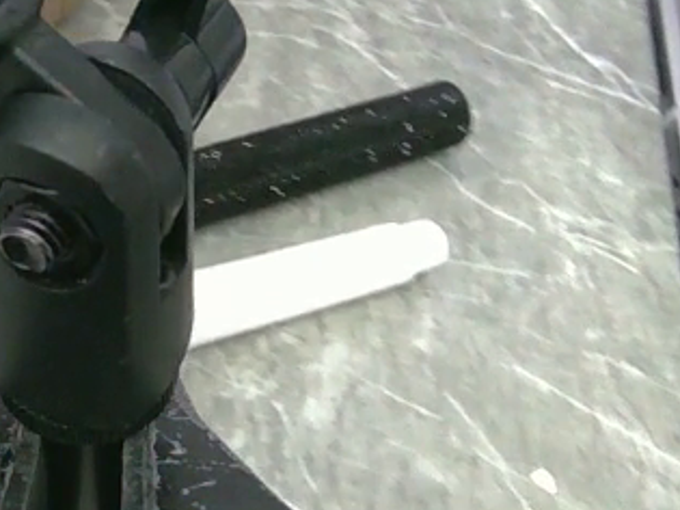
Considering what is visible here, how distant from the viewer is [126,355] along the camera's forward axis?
8.6 cm

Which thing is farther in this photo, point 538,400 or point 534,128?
point 534,128

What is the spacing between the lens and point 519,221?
1.758 feet

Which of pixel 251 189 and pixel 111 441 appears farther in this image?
pixel 251 189

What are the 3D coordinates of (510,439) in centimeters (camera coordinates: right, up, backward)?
(7.3, -8.3, -44.3)

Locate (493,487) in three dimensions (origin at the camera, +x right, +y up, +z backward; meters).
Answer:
(0.063, -0.100, -0.425)

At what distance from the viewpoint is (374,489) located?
1.348 feet

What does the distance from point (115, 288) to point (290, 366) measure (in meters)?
0.36

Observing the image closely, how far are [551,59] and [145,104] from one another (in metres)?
0.59

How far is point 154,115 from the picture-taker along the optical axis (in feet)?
0.27

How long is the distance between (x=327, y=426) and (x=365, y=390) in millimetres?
28

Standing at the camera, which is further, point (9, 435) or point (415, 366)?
point (415, 366)

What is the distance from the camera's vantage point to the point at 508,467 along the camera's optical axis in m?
0.43

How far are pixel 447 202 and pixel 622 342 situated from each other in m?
0.11

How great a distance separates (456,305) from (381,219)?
6.3 centimetres

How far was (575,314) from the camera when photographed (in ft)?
1.64

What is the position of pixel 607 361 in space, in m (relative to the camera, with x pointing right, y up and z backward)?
(0.125, -0.051, -0.485)

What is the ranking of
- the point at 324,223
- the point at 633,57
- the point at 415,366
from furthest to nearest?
the point at 633,57 > the point at 324,223 > the point at 415,366

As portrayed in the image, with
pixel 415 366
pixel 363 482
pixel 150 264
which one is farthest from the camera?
pixel 415 366

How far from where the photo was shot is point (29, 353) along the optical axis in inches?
3.37

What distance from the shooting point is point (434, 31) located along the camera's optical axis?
0.64 metres

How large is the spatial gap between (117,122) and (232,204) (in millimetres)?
397

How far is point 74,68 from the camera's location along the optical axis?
0.08 metres
